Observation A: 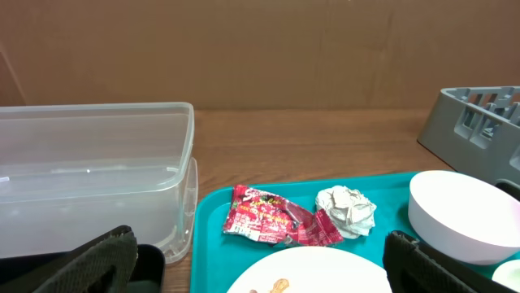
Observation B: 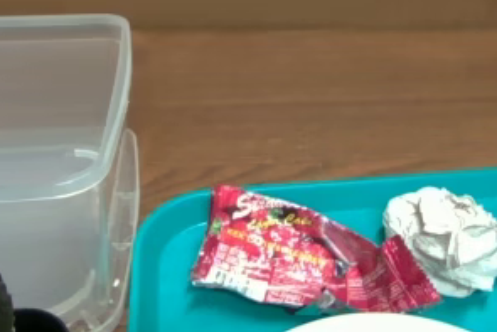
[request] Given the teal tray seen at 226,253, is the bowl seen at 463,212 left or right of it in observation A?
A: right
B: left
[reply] A
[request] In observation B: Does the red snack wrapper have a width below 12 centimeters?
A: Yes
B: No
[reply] A
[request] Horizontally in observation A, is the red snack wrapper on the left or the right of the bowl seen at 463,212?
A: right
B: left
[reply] B
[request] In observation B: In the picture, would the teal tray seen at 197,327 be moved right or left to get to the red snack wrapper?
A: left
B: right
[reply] B
